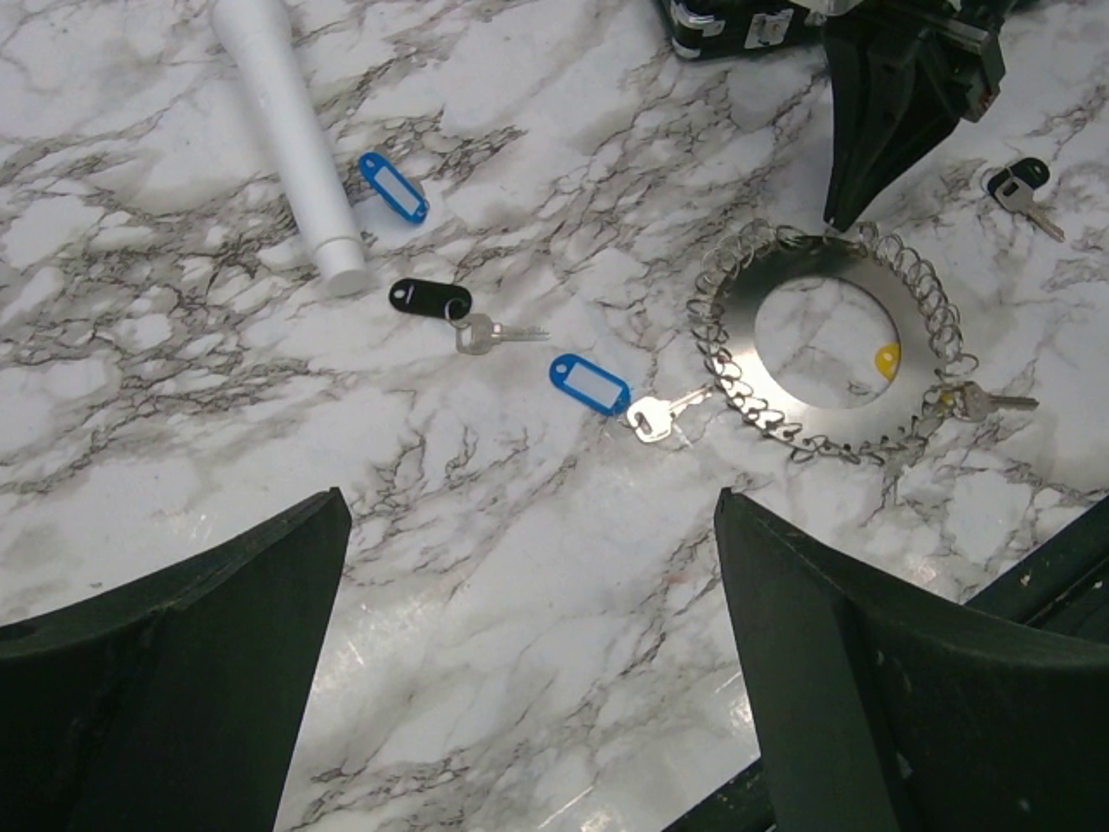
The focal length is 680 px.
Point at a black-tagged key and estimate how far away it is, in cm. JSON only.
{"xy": [447, 302], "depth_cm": 38.9}
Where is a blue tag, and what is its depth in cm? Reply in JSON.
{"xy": [576, 377], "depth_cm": 38.0}
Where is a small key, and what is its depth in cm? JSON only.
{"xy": [1014, 195], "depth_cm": 43.8}
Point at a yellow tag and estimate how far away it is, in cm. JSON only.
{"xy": [888, 359], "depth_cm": 39.6}
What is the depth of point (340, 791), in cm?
30.8
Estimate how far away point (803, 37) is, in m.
0.460
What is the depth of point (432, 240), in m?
0.408
